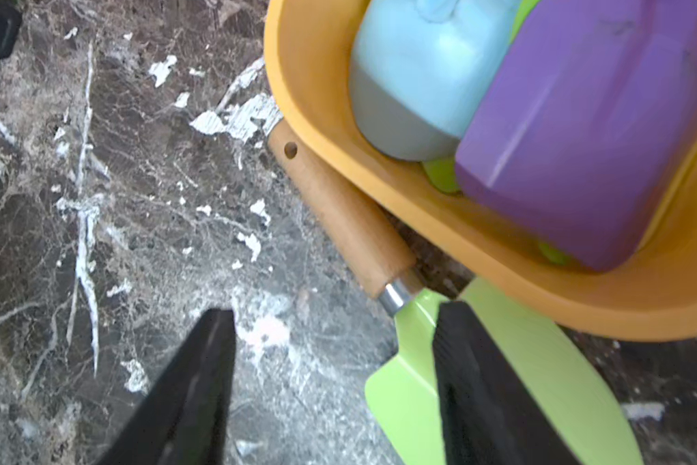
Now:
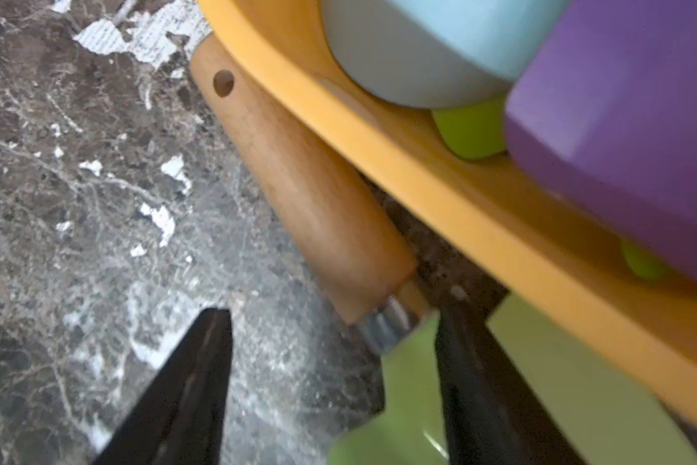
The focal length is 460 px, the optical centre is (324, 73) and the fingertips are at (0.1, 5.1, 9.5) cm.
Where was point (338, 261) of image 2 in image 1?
[364, 263]
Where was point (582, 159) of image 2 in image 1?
[498, 187]
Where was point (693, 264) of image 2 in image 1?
[577, 251]
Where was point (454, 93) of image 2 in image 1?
[433, 150]
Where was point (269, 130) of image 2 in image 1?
[319, 178]
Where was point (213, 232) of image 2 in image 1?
[285, 250]
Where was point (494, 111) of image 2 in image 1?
[452, 160]
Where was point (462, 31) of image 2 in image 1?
[434, 112]
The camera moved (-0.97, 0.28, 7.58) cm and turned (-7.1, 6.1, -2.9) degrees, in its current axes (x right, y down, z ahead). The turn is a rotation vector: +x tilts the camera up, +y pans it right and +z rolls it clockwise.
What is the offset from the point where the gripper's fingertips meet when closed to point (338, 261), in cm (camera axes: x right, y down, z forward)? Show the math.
Same point in image 1: (364, 263)
Lens distortion: small, but non-square pixels can throw off triangulation
Estimated depth ≈ 10.6 cm
Right of the camera ≈ 0.3 cm
Down from the camera ≈ 4.0 cm
Offset = (right, down, depth) - fingertips = (0.3, 4.0, 10.6) - (0.1, 5.1, 9.5) = (0.2, -1.1, 1.1) cm
If I closed now, would that point be between the fingertips? maybe
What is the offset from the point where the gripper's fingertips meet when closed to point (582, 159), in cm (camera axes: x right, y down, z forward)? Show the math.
Same point in image 1: (498, 187)
Lens distortion: small
Corrected for the turn = (498, 187) rotated by (7.1, -6.1, 2.9) degrees = (436, 132)
Shift in x = 436 - 582 = -146 px
Pixels from centre = 436 - 324 = 112 px
Depth = (focal length * move right - pixels from centre * move ahead) / shift = (460 * (-0.97) - 112 * 7.58) / (-146) = (-446.2 - 848.96) / (-146) = -1295.16 / (-146) = 8.9 cm
Right of the camera = (x - centre x) * depth / focal length = (582 - 324) * 8.9 / 460 = 5.0 cm
Down from the camera = (y - centre y) * depth / focal length = (159 - 73) * 8.9 / 460 = 1.7 cm
Offset = (right, down, depth) - fingertips = (5.0, 1.7, 8.9) - (0.1, 5.1, 9.5) = (4.9, -3.4, -0.6) cm
If I closed now, would that point be between the fingertips? no
